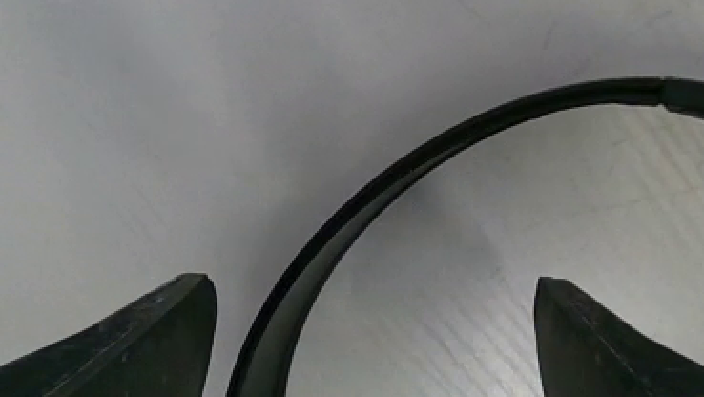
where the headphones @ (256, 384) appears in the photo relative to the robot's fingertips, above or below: Below.
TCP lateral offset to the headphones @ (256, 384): Left by 2.7 cm.
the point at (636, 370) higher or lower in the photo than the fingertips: Lower.
